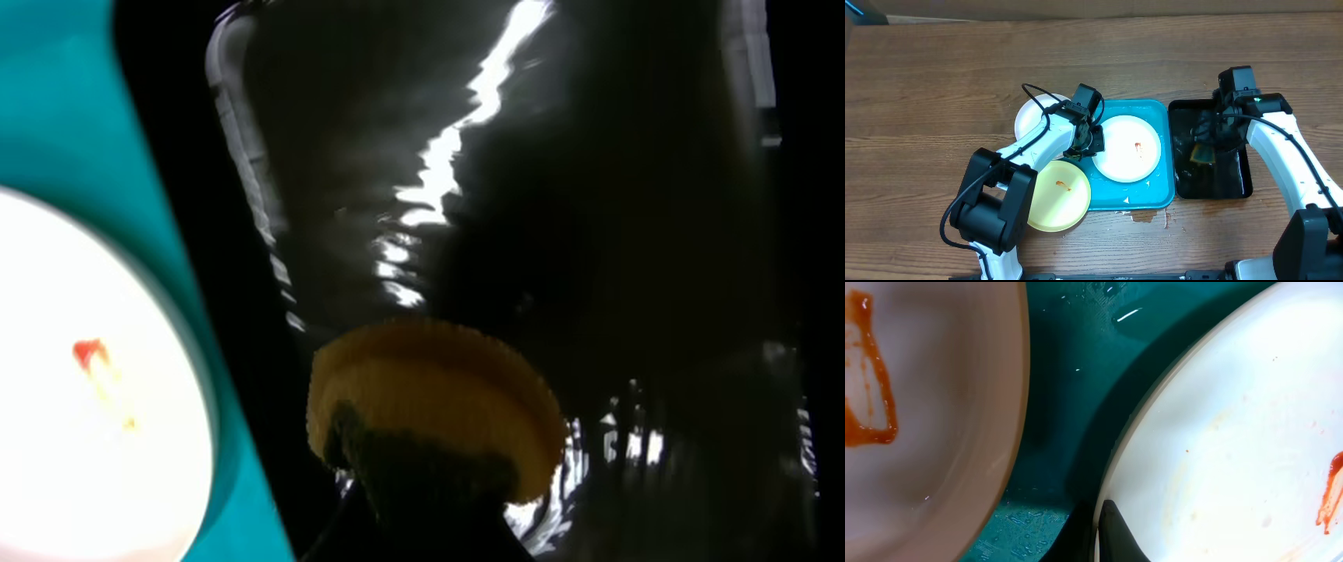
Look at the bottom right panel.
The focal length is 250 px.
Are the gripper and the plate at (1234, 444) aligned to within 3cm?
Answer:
nope
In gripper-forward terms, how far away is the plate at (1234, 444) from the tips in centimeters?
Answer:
1.7cm
